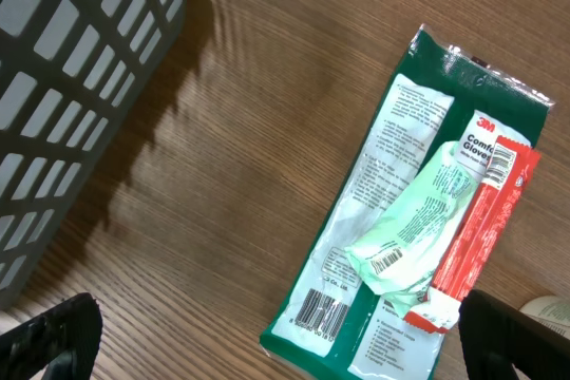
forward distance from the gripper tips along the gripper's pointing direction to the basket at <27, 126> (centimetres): 10.4
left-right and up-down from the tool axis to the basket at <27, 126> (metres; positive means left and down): 0.132, -0.024
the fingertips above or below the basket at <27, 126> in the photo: below
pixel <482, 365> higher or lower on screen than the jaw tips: lower
